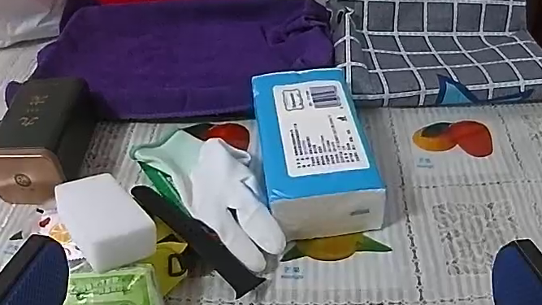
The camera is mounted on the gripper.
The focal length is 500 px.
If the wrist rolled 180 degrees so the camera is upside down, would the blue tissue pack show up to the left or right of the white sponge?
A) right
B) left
B
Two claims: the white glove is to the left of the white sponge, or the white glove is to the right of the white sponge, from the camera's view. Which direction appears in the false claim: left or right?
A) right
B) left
B
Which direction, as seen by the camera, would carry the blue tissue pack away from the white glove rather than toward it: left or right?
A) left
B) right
B
